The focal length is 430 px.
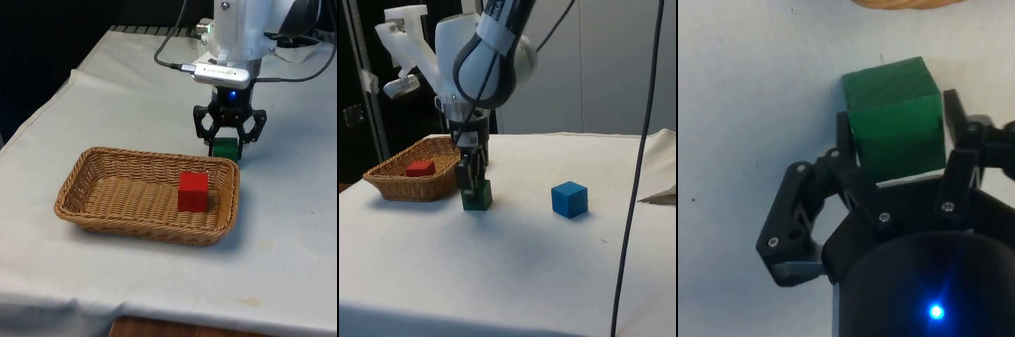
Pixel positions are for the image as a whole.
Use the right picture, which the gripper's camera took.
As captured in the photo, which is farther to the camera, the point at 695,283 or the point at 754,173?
the point at 695,283

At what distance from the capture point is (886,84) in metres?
0.238

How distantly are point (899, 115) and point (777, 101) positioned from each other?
8.7cm

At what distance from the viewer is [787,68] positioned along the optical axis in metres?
0.258

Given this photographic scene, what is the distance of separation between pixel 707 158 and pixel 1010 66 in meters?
0.205

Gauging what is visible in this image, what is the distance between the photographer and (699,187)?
307 millimetres

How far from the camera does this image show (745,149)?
291mm

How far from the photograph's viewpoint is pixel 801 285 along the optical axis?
0.379 metres

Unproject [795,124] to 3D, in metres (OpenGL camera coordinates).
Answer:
(-0.034, 0.029, -0.281)

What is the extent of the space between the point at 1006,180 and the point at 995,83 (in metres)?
0.081

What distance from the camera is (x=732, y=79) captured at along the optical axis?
0.855 feet

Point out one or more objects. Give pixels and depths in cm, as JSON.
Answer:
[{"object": "green block", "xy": [892, 87], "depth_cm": 23.5}]

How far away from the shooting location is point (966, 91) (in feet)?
0.898

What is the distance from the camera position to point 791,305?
395 millimetres

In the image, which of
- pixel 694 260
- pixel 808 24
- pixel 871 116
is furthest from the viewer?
pixel 694 260

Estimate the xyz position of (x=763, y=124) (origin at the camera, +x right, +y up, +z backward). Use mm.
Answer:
(-55, 29, -280)

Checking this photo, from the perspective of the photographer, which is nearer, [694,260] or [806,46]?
[806,46]
